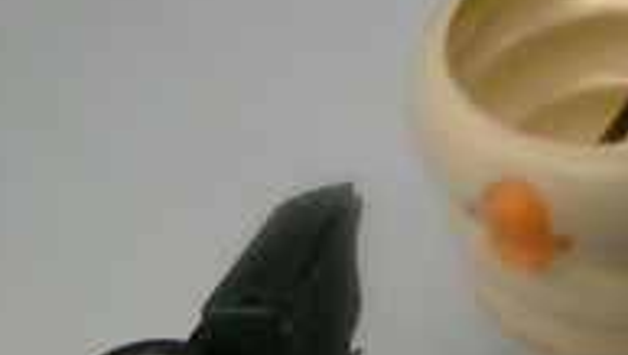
**Question:** From where this photo was taken, how far away is the pot at x=626, y=151? Round it. Write numbers in words.
**Answer:** five inches

**Question:** What distance is the spot at x=73, y=353 from the camera at? Round it. Write numbers in words.
**Answer:** eleven inches

**Question:** closest to cam between the spot at x=437, y=63 and the spot at x=375, y=63?
**Answer:** the spot at x=437, y=63

**Question:** The pot at x=626, y=151 from the spot at x=115, y=239, distance? Round it. Write numbers in words.
**Answer:** nine inches

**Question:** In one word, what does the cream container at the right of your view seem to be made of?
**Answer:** Ceramic

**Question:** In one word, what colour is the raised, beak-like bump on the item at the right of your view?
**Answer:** Orange

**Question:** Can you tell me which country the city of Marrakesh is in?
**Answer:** Marrakesh is in Morocco.

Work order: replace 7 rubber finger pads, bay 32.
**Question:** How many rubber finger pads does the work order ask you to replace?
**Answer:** 7 rubber finger pads

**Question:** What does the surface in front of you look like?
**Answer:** It is a plain, smooth, light grey surface.

